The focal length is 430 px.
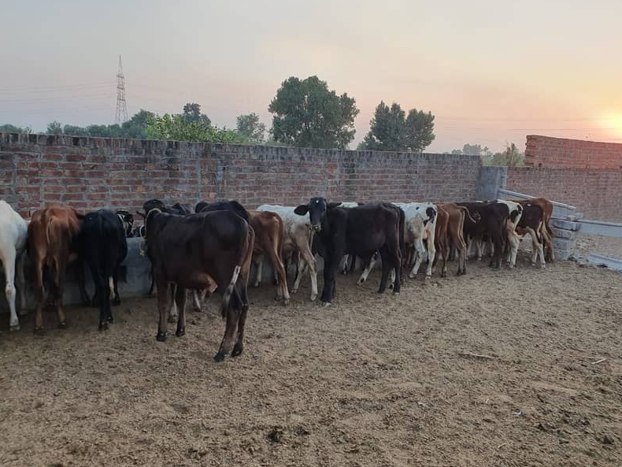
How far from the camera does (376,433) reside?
3.21 m

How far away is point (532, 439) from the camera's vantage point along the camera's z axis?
3.20 meters

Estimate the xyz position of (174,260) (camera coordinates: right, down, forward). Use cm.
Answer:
(-144, 28, 457)

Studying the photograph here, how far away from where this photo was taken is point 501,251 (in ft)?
29.1

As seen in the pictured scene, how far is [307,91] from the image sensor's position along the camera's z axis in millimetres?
29757

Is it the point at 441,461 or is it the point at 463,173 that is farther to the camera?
the point at 463,173

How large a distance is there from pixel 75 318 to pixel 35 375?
1.39 metres

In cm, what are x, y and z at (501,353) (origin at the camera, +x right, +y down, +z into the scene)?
(210, 132, 476)

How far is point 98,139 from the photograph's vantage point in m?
7.13

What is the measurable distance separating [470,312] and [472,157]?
25.7 ft

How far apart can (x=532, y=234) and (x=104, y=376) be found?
8541 mm

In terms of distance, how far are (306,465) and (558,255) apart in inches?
363

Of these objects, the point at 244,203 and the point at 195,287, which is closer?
the point at 195,287

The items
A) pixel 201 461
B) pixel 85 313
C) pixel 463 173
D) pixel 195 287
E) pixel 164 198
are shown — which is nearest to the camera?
pixel 201 461

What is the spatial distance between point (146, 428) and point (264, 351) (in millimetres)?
1634

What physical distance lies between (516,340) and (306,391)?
2.82m

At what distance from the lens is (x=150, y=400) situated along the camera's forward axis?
363cm

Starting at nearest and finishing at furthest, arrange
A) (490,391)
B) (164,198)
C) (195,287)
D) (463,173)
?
(490,391)
(195,287)
(164,198)
(463,173)

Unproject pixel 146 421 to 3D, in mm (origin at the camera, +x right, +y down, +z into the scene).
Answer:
(-1258, 1435, 3310)

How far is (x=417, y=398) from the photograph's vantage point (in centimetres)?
374

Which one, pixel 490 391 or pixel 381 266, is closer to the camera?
pixel 490 391

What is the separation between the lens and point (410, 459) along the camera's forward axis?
2918 mm

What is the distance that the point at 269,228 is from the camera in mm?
6204
